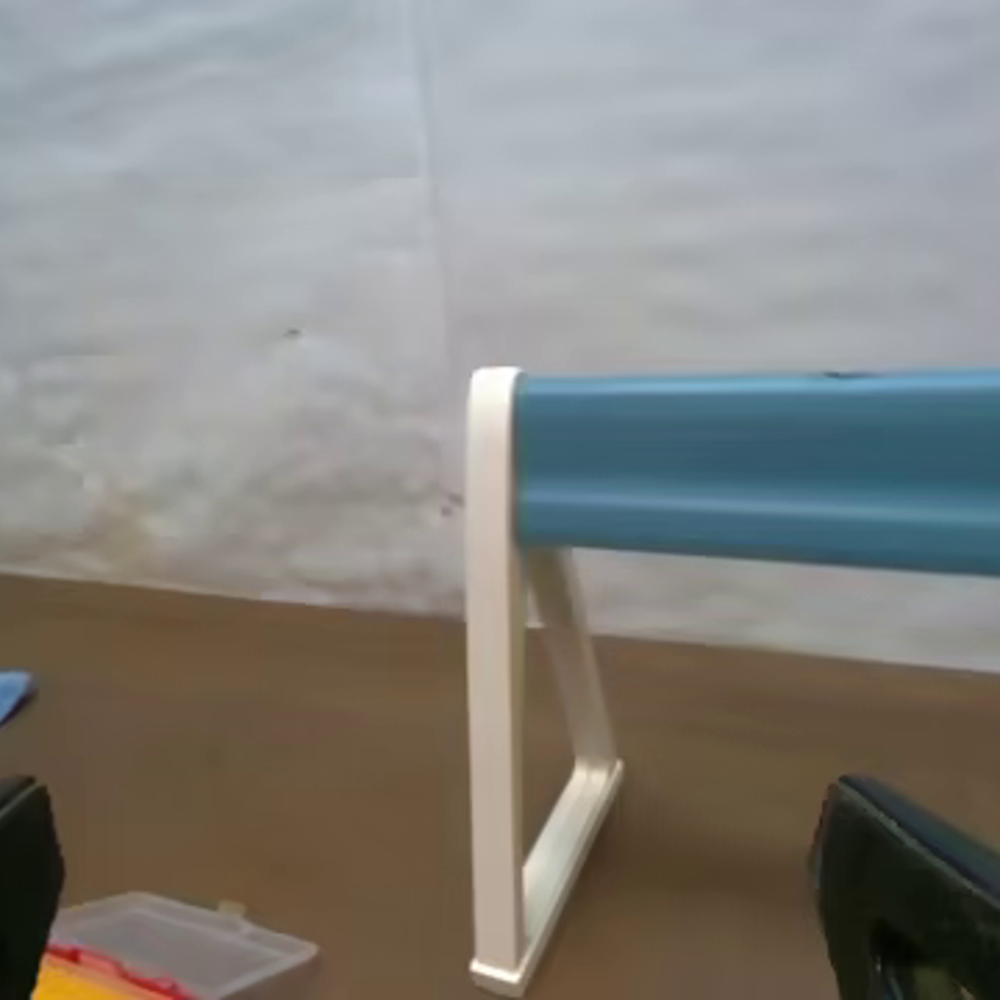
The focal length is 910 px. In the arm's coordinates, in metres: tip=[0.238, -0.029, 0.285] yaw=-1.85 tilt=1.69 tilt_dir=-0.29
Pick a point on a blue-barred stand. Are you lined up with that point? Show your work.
Blue-barred stand: pixel (915, 479)
Where the gripper would land if it went straight down: below the image
Error right in the image ≈ 0.158 m
Error up in the image ≈ 0.219 m
Image right, in the arm's axes = (cos(yaw), sin(yaw)) = (cos(-1.85), sin(-1.85)) = (-0.276, -0.961)
Image up, in the arm's axes = (-sin(yaw), cos(yaw)) = (0.961, -0.276)
Move = error right × image right + error up × image up = 0.158 × (-0.276, -0.961) + 0.219 × (0.961, -0.276) = (0.167, -0.212) m
New position = tip + move = (0.238, -0.029) + (0.167, -0.212) = (0.405, -0.241) m
Length of the move = √(0.167² + (-0.212)²) = 0.270 m
Lined up (within 0.02 m)? 0.270 ≥ 0.02, so no
